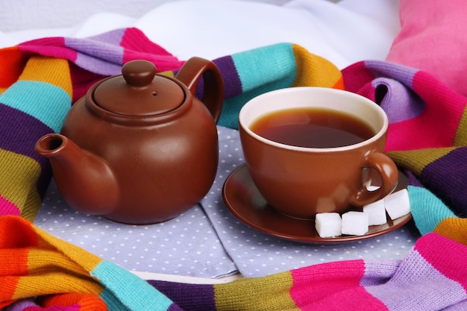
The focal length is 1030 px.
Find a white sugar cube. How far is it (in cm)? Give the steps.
Location: (397, 203)
Edges: (391, 218), (406, 189)
Apparent size = sqrt((406 - 391)**2 + (218 - 189)**2) = 33 px
Physical size ~ 2.6 cm
Distance = focal length * physical size / apparent size = 1030 * 2.6 / 33 = 81.2 cm
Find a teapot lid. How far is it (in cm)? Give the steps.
Location: (139, 91)
Edges: (94, 91), (184, 92)
Apparent size = sqrt((184 - 94)**2 + (92 - 91)**2) = 90 px
Physical size ~ 6.7 cm
Distance = focal length * physical size / apparent size = 1030 * 6.7 / 90 = 76.7 cm
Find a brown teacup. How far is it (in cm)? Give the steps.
Location: (316, 149)
Edges: (240, 130), (397, 170)
Apparent size = sqrt((397 - 240)**2 + (170 - 130)**2) = 162 px
Physical size ~ 12.3 cm
Distance = focal length * physical size / apparent size = 1030 * 12.3 / 162 = 78.2 cm
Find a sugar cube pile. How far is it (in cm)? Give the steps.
Location: (363, 217)
Edges: (316, 231), (409, 202)
Apparent size = sqrt((409 - 316)**2 + (231 - 202)**2) = 97 px
Physical size ~ 7.3 cm
Distance = focal length * physical size / apparent size = 1030 * 7.3 / 97 = 77.5 cm
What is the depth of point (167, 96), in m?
0.77
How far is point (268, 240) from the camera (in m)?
0.79
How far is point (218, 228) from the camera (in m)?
0.79
